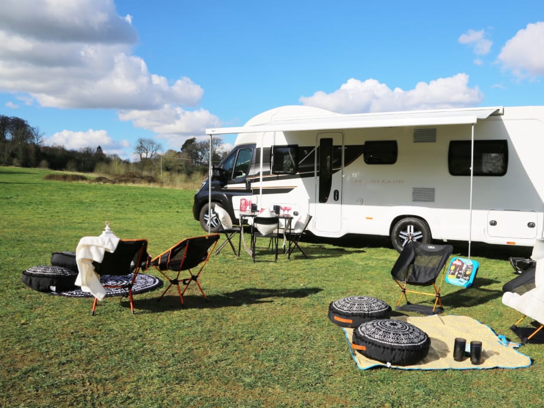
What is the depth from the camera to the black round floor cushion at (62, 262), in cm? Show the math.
Opposite edges: (50, 262), (76, 263)
Real size parallel to the image plane ≈ 29.6 cm
Size in the image = √((76 - 50)² + (263 - 262)²) = 26 px
Focal length ≈ 500 px
Distance = focal length · real size / size in the image = 500 · 29.6 / 26 = 569.2 cm
